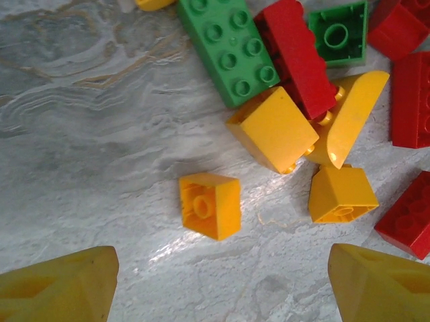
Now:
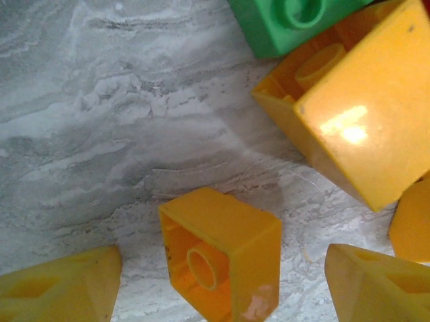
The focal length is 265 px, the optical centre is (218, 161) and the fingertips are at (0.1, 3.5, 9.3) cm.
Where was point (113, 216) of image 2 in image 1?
[151, 187]
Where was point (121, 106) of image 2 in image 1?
[162, 128]
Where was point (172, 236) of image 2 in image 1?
[185, 194]
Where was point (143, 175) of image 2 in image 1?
[170, 164]
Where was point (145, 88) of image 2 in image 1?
[174, 120]
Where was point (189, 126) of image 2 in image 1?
[194, 139]
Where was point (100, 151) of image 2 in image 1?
[150, 151]
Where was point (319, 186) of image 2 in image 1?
[264, 175]
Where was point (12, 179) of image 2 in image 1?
[104, 164]
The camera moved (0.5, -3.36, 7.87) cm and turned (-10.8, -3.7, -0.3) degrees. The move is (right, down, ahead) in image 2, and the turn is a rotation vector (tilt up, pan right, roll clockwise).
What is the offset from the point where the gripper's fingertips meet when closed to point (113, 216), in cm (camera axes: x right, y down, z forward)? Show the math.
Match in image 1: (151, 187)
Lens distortion: small
Without the rotation = (151, 187) rotated by (10.8, 3.7, 0.3) degrees = (169, 137)
Parallax in y = 137 − 216 = -79 px
Pixels from centre = 137 − 161 = -24 px
Depth = (focal length × move down − pixels from centre × move ahead) / parallax = (265 × (-3.36) − (-24) × 7.87) / (-79) = (-890.4 − (-188.88)) / (-79) = -701.52 / (-79) = 8.9 cm
Right of the camera = (x − centre x) × depth / focal length = (113 − 218) × 8.9 / 265 = -3.5 cm
Down from the camera = (y − centre y) × depth / focal length = (216 − 161) × 8.9 / 265 = 1.8 cm
Offset = (right, down, depth) − fingertips = (-3.5, 1.8, 8.9) − (0.1, 3.5, 9.3) = (-3.6, -1.7, -0.4) cm
Is that point where the fingertips would close? maybe
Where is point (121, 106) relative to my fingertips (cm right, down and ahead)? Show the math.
Match in image 1: (162, 128)
Lens distortion: small
Without the rotation = (162, 128) rotated by (10.8, 3.7, 0.3) degrees = (178, 76)
Parallax in x = 178 − 121 = 57 px
Pixels from centre = 178 − 218 = -40 px
Depth = (focal length × move right − pixels from centre × move ahead) / parallax = (265 × 0.5 − (-40) × 7.87) / 57 = (132.5 − (-314.8)) / 57 = 447.3 / 57 = 7.8 cm
Right of the camera = (x − centre x) × depth / focal length = (121 − 218) × 7.8 / 265 = -2.9 cm
Down from the camera = (y − centre y) × depth / focal length = (106 − 161) × 7.8 / 265 = -1.6 cm
Offset = (right, down, depth) − fingertips = (-2.9, -1.6, 7.8) − (0.1, 3.5, 9.3) = (-3.0, -5.1, -1.5) cm
Is that point where the fingertips would close? no
